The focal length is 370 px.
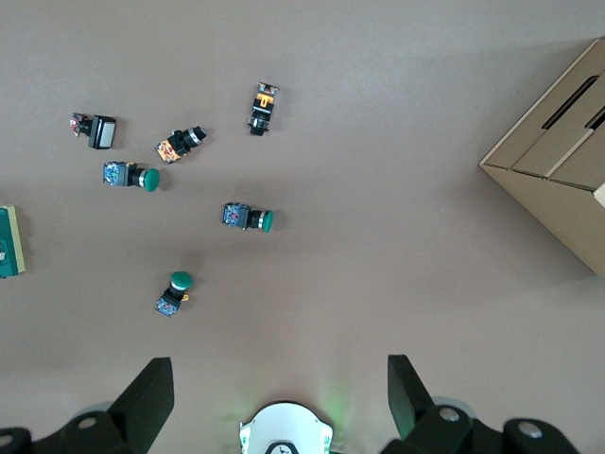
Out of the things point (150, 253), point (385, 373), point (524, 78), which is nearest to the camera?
point (524, 78)

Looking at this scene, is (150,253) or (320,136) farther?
(150,253)

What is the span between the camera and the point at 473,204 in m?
0.617

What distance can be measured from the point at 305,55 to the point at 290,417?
64.9 cm

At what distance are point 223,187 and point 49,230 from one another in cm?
32.0

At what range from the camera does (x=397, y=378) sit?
0.133 meters

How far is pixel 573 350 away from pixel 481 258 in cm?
27.6

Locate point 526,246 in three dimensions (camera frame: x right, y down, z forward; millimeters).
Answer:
(389, 31, 638)

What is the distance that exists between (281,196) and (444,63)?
12.86 inches

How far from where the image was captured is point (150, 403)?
0.420ft

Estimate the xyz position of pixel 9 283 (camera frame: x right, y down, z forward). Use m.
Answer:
(-0.541, 0.100, 0.664)

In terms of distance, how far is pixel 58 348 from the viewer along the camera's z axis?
70.3 cm

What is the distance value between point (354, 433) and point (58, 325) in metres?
0.626

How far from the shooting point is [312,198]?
0.616m

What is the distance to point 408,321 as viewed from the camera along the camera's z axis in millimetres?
681

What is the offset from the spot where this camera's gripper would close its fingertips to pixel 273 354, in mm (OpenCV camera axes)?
(-49, 182, 539)

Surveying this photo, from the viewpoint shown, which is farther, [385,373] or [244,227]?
[385,373]

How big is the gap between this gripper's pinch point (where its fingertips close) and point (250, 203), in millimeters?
473

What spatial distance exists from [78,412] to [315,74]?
804mm

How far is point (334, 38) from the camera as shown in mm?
546

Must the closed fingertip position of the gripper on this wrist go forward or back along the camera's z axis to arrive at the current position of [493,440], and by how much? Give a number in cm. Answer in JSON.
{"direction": "back", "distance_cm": 6.4}

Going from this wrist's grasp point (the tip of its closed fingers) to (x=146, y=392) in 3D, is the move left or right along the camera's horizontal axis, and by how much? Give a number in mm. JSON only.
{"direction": "left", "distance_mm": 43}

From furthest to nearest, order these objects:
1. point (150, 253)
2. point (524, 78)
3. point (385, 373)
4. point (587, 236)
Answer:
point (385, 373), point (150, 253), point (524, 78), point (587, 236)

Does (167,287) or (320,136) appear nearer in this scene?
(320,136)

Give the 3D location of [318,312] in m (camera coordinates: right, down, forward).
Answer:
(0.025, 0.155, 0.677)

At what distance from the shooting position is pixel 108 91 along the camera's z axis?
569mm

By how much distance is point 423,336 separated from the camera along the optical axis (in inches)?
27.14
